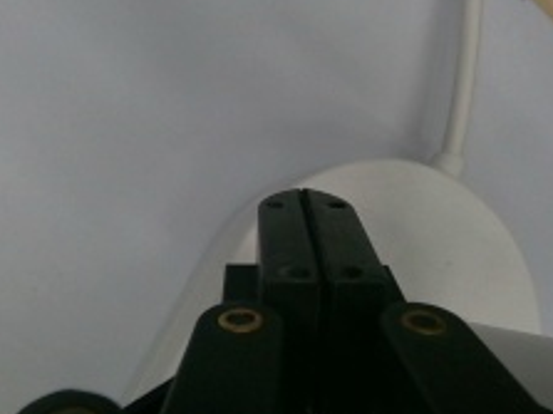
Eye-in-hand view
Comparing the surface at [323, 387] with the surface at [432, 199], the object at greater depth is the surface at [432, 199].
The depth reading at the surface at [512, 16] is 0.215 m.
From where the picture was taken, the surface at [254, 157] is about 0.173 m away.
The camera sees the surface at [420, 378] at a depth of 0.063 m.
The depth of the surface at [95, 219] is 0.153 m.
